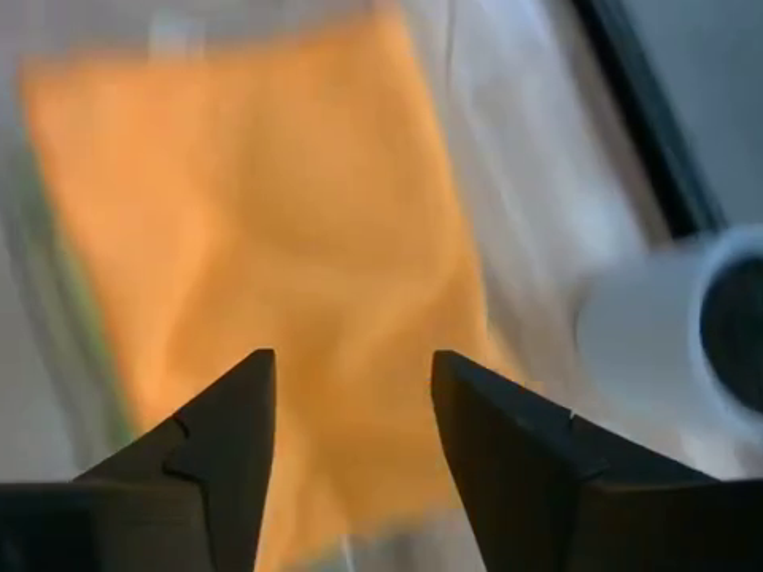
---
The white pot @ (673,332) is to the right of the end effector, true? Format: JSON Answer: {"result": true}
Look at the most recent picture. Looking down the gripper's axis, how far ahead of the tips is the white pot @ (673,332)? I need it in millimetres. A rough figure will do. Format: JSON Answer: {"result_mm": 121}
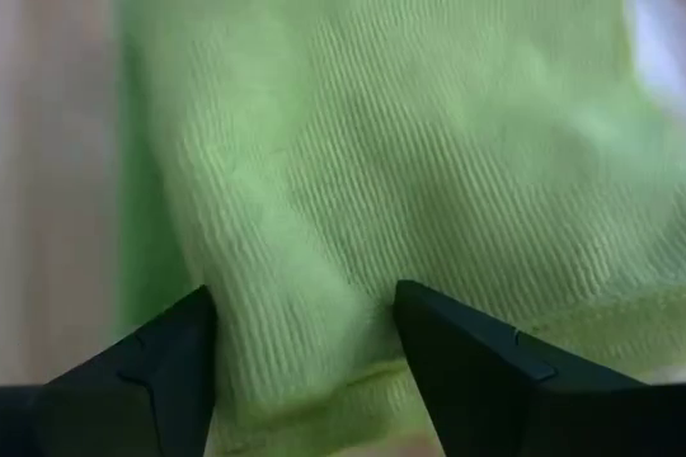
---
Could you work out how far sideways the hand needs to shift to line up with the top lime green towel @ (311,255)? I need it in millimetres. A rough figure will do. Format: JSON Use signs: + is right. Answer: {"right_mm": -3}
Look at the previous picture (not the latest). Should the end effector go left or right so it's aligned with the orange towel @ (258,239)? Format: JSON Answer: {"result": "left"}
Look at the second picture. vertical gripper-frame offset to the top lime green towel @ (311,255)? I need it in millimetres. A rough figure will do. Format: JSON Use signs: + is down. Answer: {"down_mm": -10}
